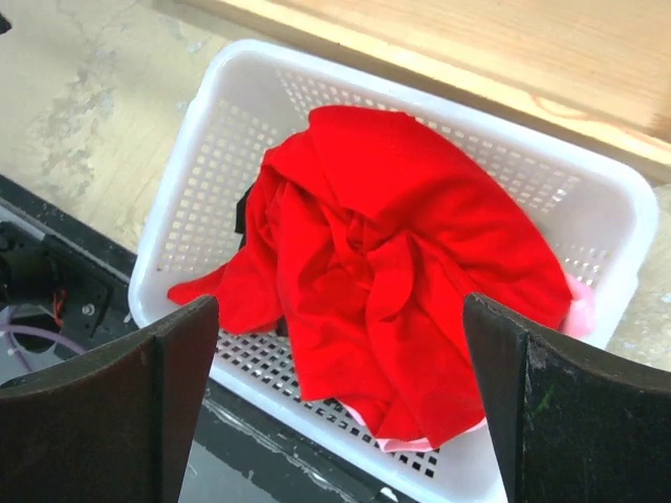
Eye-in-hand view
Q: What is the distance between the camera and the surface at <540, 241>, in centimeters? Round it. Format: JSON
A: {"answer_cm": 28}
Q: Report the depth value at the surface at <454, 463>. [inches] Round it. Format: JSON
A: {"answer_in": 12}
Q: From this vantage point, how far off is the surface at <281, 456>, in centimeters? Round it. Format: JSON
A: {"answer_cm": 43}
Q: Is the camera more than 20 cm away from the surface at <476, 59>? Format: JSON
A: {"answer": true}
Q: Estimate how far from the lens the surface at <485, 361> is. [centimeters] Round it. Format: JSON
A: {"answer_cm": 13}
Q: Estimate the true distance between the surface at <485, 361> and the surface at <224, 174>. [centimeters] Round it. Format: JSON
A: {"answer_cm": 32}
